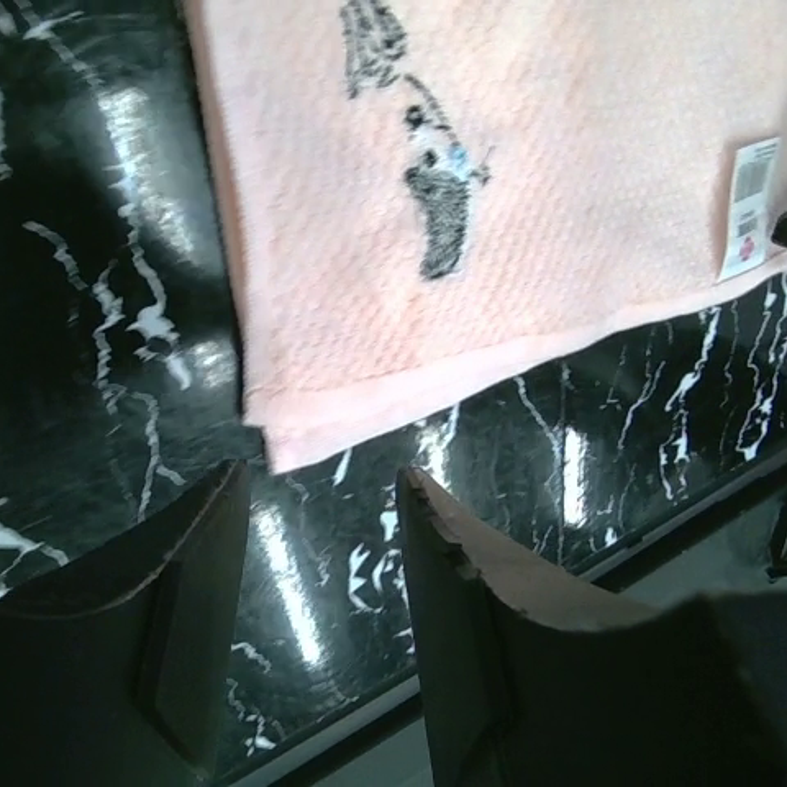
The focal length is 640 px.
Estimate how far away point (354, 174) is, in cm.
17.5
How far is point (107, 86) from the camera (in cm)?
14.2
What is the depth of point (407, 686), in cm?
29.7
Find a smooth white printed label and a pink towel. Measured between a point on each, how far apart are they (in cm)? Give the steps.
Smooth white printed label: pixel (756, 159), depth: about 24.1 cm
Pink towel: pixel (468, 187), depth: about 19.1 cm
Offset across the image: about 12.4 cm
Depth offset = 24.1 - 19.1 = 5.0 cm
Straight-line distance = sqrt(offset across the image^2 + depth offset^2) = sqrt(12.4^2 + 5.0^2) = 13.4 cm
